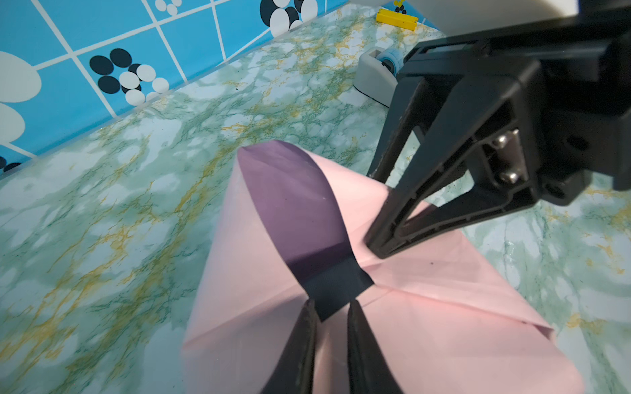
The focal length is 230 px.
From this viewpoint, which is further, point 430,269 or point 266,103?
point 266,103

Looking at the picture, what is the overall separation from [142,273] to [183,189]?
93 mm

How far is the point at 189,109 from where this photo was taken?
1.158 feet

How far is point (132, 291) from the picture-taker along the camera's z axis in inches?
9.12

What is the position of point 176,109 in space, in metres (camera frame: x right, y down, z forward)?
(-0.212, -0.128, 0.353)

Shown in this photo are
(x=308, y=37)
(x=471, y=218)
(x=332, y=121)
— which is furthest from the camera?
(x=308, y=37)

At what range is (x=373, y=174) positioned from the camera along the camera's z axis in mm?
118

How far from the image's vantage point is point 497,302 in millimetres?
95

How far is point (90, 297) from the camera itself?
23.1 centimetres

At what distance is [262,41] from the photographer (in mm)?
479

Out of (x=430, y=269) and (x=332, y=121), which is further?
(x=332, y=121)

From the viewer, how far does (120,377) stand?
20.1cm

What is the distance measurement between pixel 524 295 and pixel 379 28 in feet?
1.710

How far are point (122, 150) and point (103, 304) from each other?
18.6cm

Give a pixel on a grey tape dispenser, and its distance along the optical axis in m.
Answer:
[376, 77], 0.334 m

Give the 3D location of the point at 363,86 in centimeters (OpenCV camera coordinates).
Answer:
(8.0, -17.0, 35.9)

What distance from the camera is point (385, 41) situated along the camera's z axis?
45.2cm

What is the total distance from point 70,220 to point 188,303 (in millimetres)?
172
